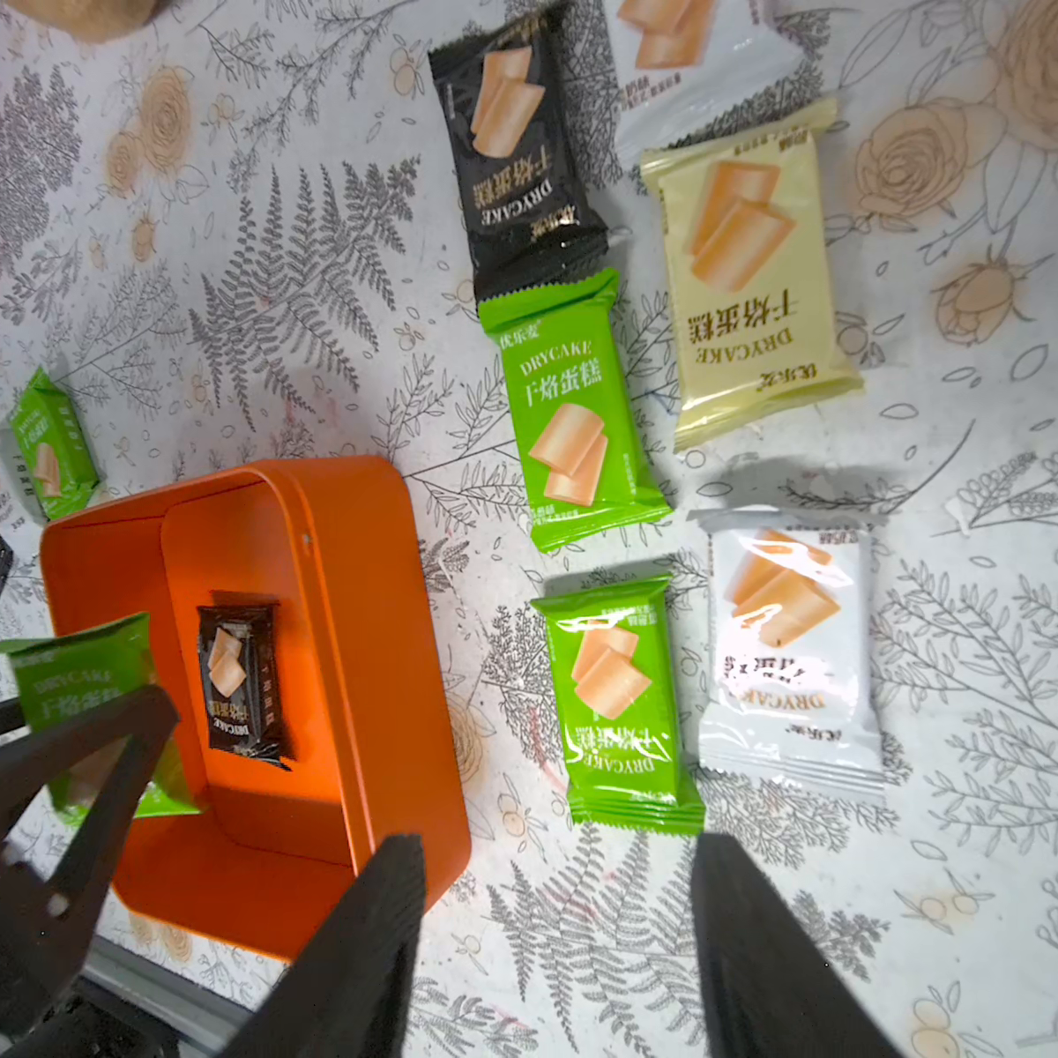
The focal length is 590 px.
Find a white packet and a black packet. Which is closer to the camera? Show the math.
White packet: pixel (691, 68), depth ≈ 16.5 cm
Black packet: pixel (532, 226), depth ≈ 19.3 cm
Depths: 16.5 < 19.3
Answer: white packet
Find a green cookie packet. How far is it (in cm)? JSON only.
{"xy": [74, 670], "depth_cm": 21.0}
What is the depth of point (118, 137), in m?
0.308
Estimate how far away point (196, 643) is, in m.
0.330
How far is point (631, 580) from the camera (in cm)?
21.1
